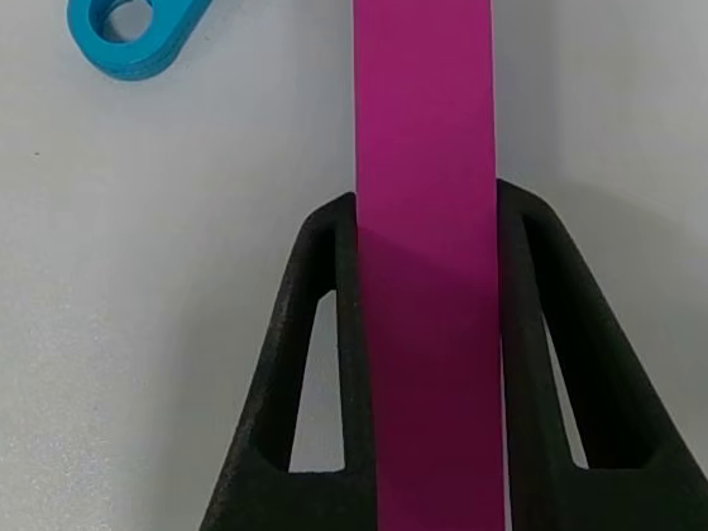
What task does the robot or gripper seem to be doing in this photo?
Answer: Gripping a long magenta bar
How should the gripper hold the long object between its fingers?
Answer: Close the fingers evenly on its two long, straight sides and keep it aligned between them.
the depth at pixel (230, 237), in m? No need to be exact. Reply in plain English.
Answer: Roughly 0.13 m.
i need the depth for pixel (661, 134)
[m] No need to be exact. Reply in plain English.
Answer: It's 0.13 m away.
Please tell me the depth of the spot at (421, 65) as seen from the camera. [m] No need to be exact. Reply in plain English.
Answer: Maybe 0.12 m.
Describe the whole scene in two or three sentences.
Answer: Two black gripper fingers with cut-out openings sit on either side of a long, flat-faced magenta bar. Below them is a plain, pale surface. Part of a blue object with a round hole in its end shows at the upper left.
